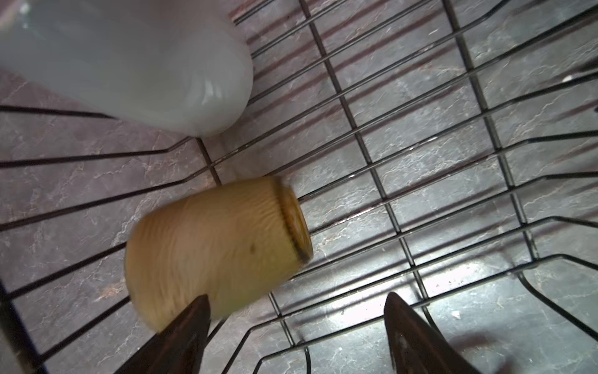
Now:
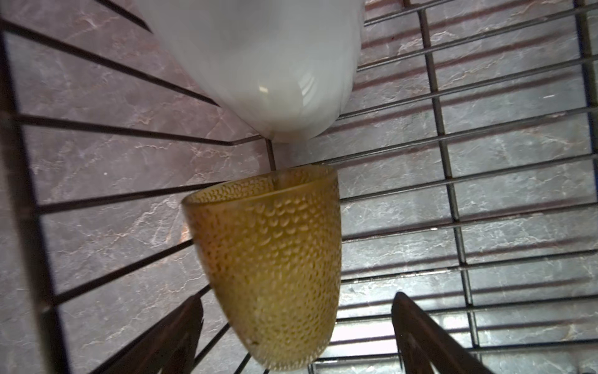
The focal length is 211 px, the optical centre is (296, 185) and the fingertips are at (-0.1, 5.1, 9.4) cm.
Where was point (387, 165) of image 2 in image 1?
[312, 132]
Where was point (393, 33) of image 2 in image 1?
[287, 11]
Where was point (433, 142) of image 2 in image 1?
[336, 100]
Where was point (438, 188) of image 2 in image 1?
[357, 140]
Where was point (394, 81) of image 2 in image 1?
[299, 55]
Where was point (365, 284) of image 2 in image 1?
[319, 241]
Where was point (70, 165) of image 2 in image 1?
[43, 210]
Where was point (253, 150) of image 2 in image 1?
[195, 151]
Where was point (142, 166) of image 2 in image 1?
[104, 192]
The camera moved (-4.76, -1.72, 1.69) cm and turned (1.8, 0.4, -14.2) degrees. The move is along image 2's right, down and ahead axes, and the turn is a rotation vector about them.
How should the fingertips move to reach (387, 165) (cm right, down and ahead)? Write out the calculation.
Same point in image 1: (312, 132)
Lens distortion: small
With the camera's turn undone = (312, 132) rotated by (-1.8, -0.4, 14.2) degrees = (322, 144)
Disparity in x = 322 - 387 = -65 px
Pixels from centre = 322 - 296 = 26 px
Depth = (focal length × move right - pixels from centre × move ahead) / disparity = (211 × (-4.76) - 26 × 1.69) / (-65) = (-1004.36 - 43.94) / (-65) = -1048.3 / (-65) = 16.1 cm
Right of the camera = (x - centre x) × depth / focal length = (387 - 296) × 16.1 / 211 = 6.9 cm
Down from the camera = (y - centre y) × depth / focal length = (165 - 185) × 16.1 / 211 = -1.5 cm
From the fingertips = (right, down, depth) - fingertips = (6.9, -1.5, 16.1) - (-0.1, 5.1, 9.4) = (7.0, -6.6, 6.7) cm
Between the fingers? no
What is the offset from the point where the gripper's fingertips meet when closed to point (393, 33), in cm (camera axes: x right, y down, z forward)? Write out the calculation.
Same point in image 1: (287, 11)
Lens distortion: small
With the camera's turn undone = (287, 11) rotated by (-1.8, -0.4, 14.2) degrees = (327, 25)
Disparity in x = 327 - 393 = -66 px
Pixels from centre = 327 - 296 = 31 px
Depth = (focal length × move right - pixels from centre × move ahead) / disparity = (211 × (-4.76) - 31 × 1.69) / (-66) = (-1004.36 - 52.39) / (-66) = -1056.75 / (-66) = 16.0 cm
Right of the camera ≈ 7.3 cm
Down from the camera ≈ -10.9 cm
From the fingertips = (right, down, depth) - fingertips = (7.3, -10.9, 16.0) - (-0.1, 5.1, 9.4) = (7.4, -16.0, 6.6) cm
Between the fingers? no
